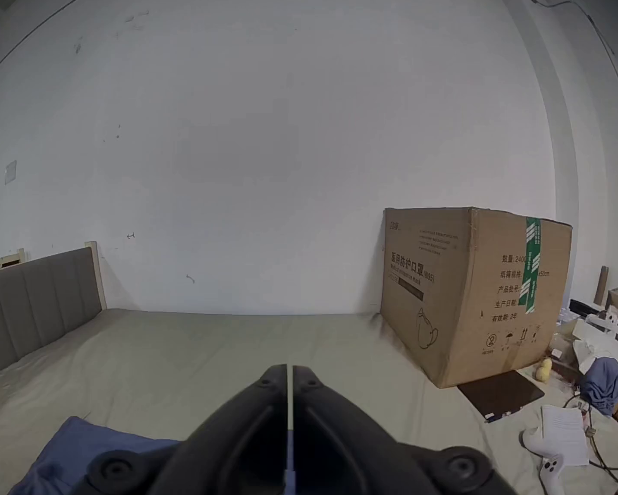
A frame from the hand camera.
Query: I need to know: is the point at (179, 400) nearer the camera than the point at (459, 117) is?
Result: Yes
Query: The point at (123, 217) to the point at (241, 322), how far? Roughly is fine.
Result: 817mm
Query: Tell me how far it is between the point at (112, 153) and the point at (459, 117). Roughly is fine.
Result: 1845mm
Query: In this picture, how far from the camera is the point at (380, 226)? Roughly is fine.
Result: 1118mm
